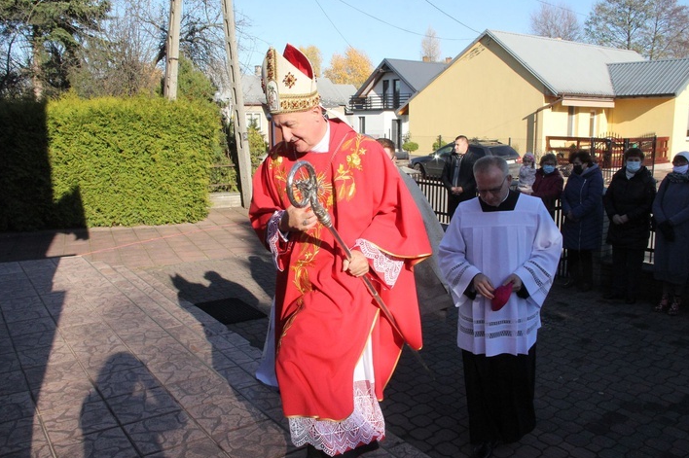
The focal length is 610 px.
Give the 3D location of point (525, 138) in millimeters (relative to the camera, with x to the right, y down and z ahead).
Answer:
(8799, -4411, 29605)

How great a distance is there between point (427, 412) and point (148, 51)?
18.6 meters

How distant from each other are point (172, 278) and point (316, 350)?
6090 mm

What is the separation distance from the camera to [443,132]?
34.4m

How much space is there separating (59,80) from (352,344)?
858 inches

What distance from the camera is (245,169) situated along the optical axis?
1554 centimetres

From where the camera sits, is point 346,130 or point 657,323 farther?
point 657,323

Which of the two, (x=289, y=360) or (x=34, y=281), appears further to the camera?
(x=34, y=281)

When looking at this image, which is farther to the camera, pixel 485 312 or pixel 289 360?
pixel 485 312

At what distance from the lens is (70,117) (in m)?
12.3

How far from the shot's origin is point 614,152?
21806 millimetres

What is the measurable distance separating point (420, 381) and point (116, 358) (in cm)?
253

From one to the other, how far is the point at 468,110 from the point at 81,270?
2734cm

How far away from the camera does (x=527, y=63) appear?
2879 centimetres

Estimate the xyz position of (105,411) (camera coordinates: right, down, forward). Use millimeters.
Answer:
(-1605, 1229, 4065)

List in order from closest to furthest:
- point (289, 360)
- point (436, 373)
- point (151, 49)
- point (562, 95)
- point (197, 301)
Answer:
point (289, 360) → point (436, 373) → point (197, 301) → point (151, 49) → point (562, 95)

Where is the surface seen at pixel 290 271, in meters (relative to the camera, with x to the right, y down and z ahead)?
(-0.30, 0.24, 3.37)

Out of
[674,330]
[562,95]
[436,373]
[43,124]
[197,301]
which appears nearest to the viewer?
[436,373]

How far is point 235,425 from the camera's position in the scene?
3886mm

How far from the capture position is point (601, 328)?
627cm

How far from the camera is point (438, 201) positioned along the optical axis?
11.1 metres

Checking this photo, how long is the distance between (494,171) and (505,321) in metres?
0.90

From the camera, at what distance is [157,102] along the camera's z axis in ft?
43.4
